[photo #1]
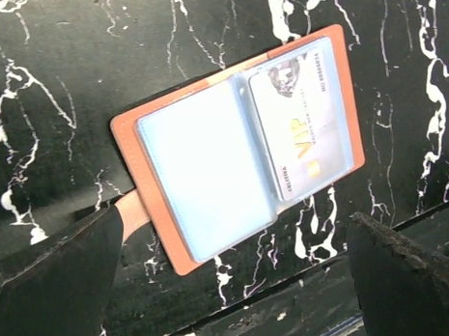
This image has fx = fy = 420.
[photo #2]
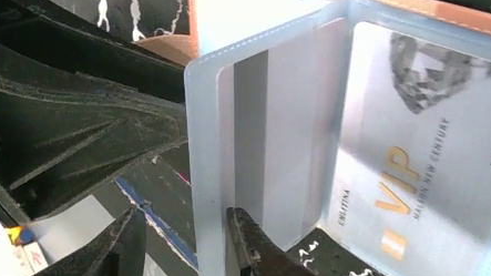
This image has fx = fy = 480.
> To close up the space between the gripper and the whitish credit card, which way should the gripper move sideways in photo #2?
Right
